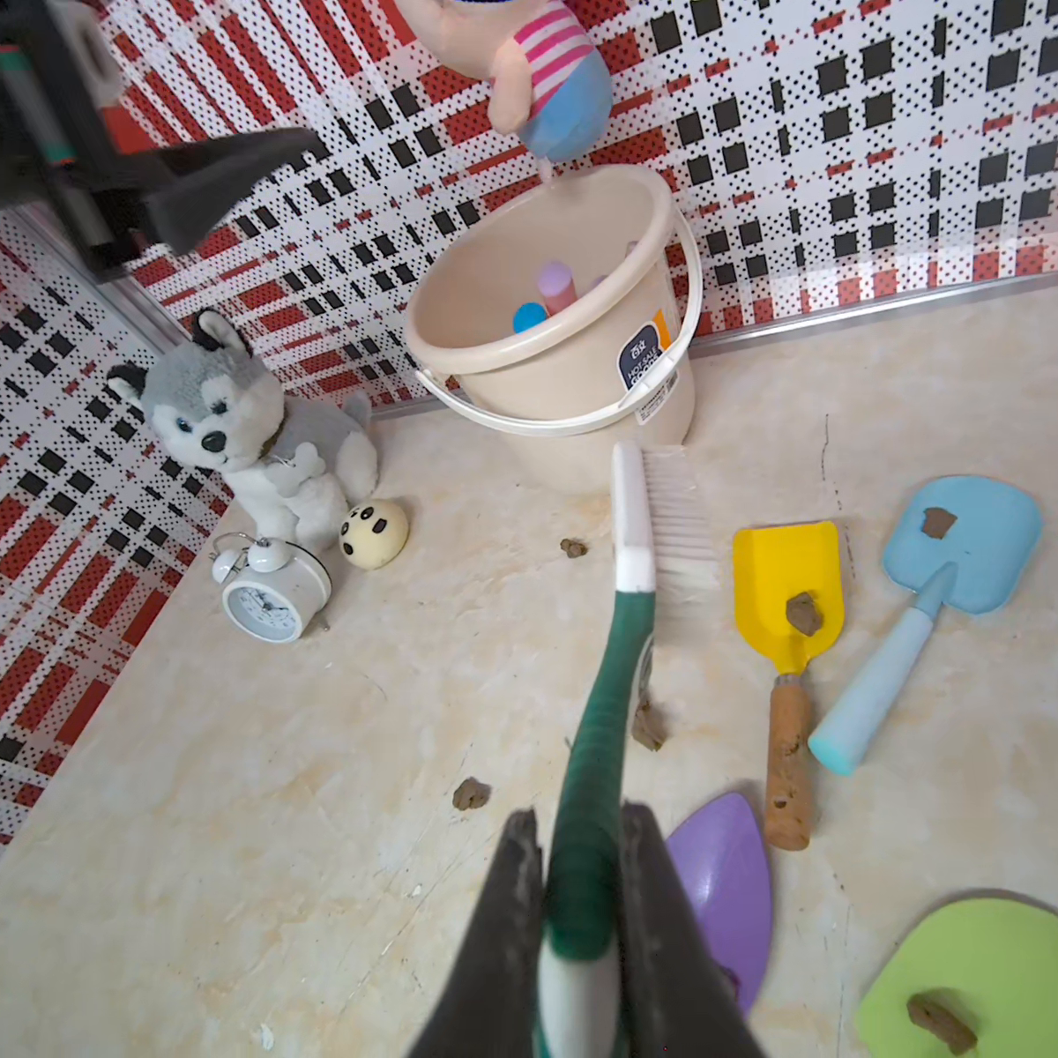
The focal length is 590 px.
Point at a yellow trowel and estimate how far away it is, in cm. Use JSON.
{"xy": [789, 592], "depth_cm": 39.4}
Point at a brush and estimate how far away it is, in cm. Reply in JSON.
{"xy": [659, 526], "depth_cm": 17.1}
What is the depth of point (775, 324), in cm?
57.4
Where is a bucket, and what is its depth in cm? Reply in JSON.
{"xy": [583, 383], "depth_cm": 40.9}
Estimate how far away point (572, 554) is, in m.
0.496
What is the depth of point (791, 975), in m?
0.289
